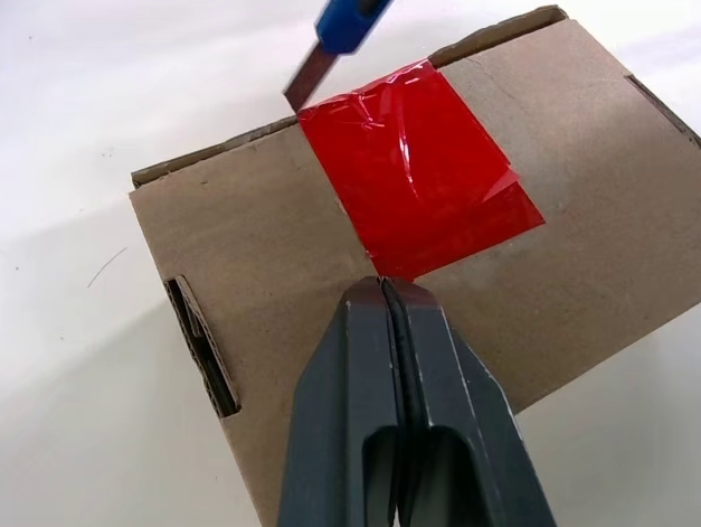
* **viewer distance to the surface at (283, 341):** 3.8 in
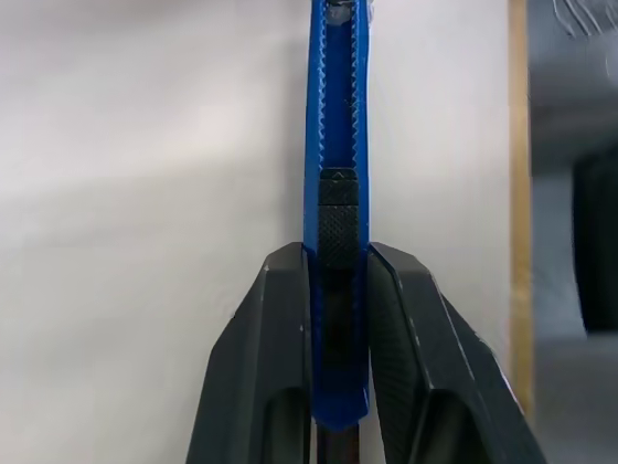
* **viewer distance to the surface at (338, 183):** 3.7 in
